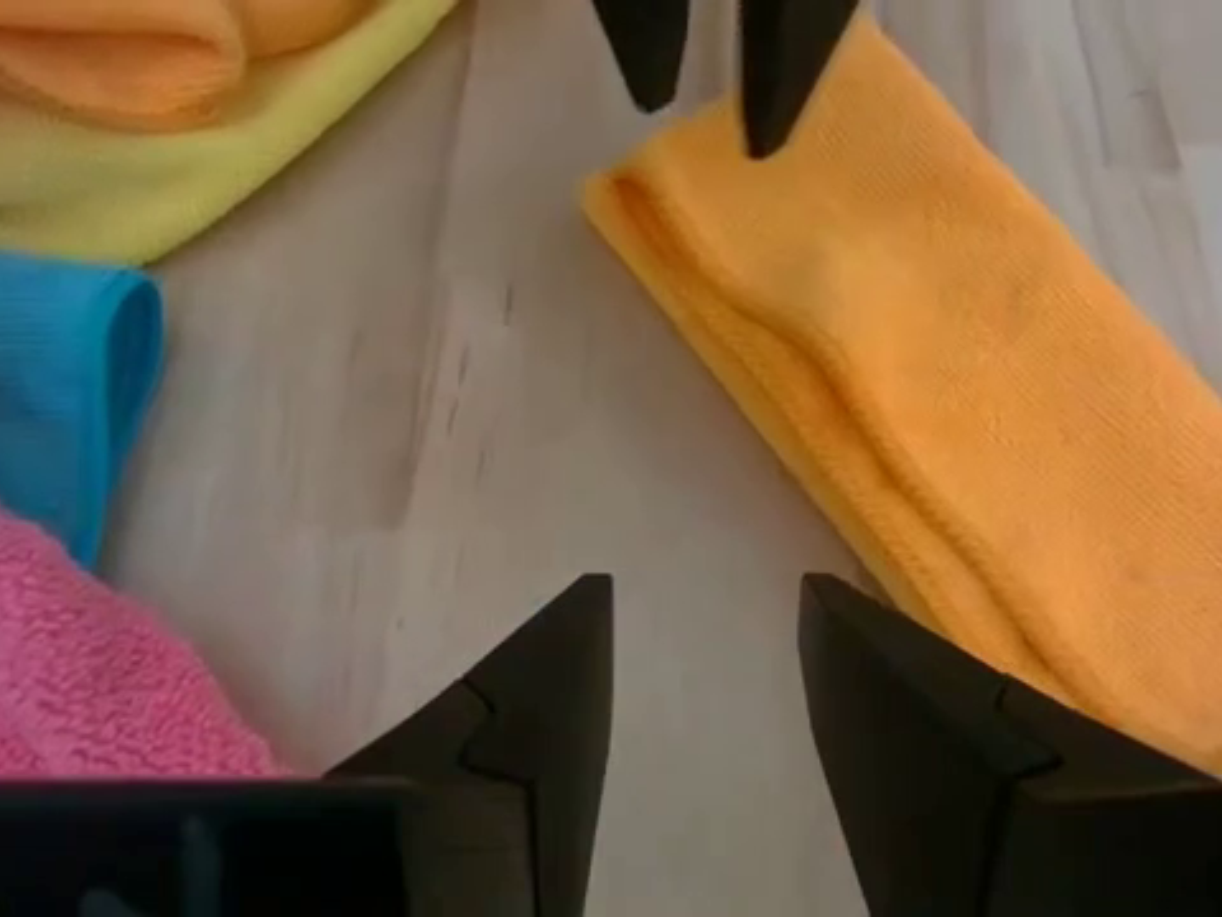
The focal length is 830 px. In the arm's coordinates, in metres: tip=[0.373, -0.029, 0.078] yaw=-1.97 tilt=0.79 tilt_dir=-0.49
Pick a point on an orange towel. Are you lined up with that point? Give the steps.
Orange towel: pixel (118, 62)
Spot straight below the gripper: (656, 702)
Gap right in the image ≈ -0.134 m
Gap up in the image ≈ 0.141 m
Image right, in the arm's axes = (cos(yaw), sin(yaw)) = (cos(-1.97), sin(-1.97)) = (-0.389, -0.921)
Image up, in the arm's axes = (-sin(yaw), cos(yaw)) = (0.921, -0.389)
Move = gap right * image right + gap up * image up = -0.134 * (-0.389, -0.921) + 0.141 * (0.921, -0.389) = (0.182, 0.069) m
Target = tip + move = (0.373, -0.029) + (0.182, 0.069) = (0.555, 0.040) m
Length of the move = sqrt(0.182^2 + 0.069^2) = 0.195 m
Lined up (within 0.02 m)? 0.195 >= 0.02, so no
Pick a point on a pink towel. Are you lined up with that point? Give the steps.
Pink towel: pixel (11, 676)
Spot straight below the gripper: (656, 702)
Gap right in the image ≈ -0.117 m
Gap up in the image ≈ -0.004 m
Image right, in the arm's axes = (cos(yaw), sin(yaw)) = (cos(-1.97), sin(-1.97)) = (-0.389, -0.921)
Image up, in the arm's axes = (-sin(yaw), cos(yaw)) = (0.921, -0.389)
Move = gap right * image right + gap up * image up = -0.117 * (-0.389, -0.921) + (-0.004) * (0.921, -0.389) = (0.042, 0.109) m
Target = tip + move = (0.373, -0.029) + (0.042, 0.109) = (0.415, 0.080) m
Length of the move = sqrt(0.042^2 + 0.109^2) = 0.117 m
Lined up (within 0.02 m)? 0.117 >= 0.02, so no
